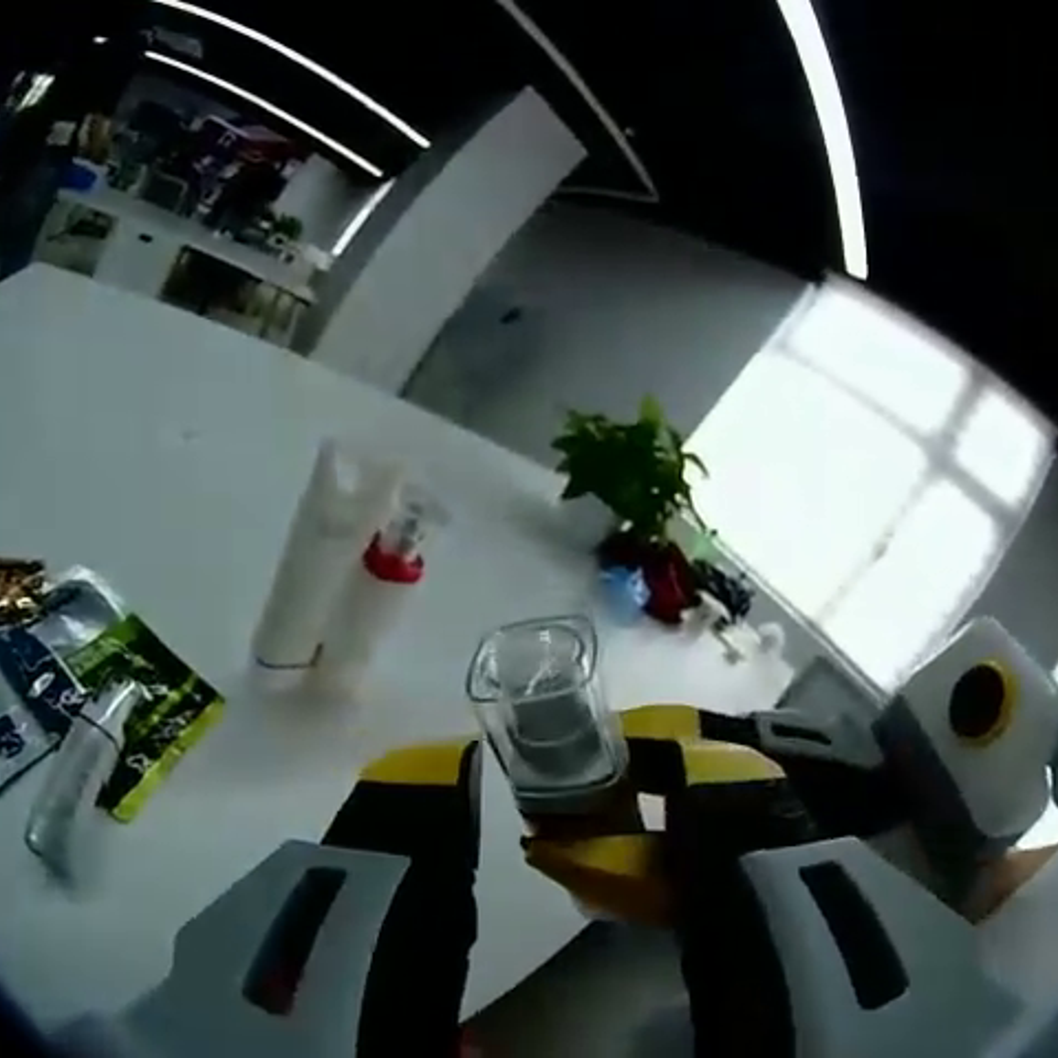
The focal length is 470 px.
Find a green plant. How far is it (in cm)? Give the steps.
Position in the image: (629, 463)
Edge pixels: (565, 425), (688, 490)
Size in the image = sqrt((688 - 565)**2 + (490 - 425)**2) = 139 px
Real size ~ 32.3 cm
Distance from the camera = focal length * real size / size in the image = 470 * 32.3 / 139 = 109.2 cm
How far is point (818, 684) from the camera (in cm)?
121.9
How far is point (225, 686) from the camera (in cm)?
24.0
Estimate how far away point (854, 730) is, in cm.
14.4
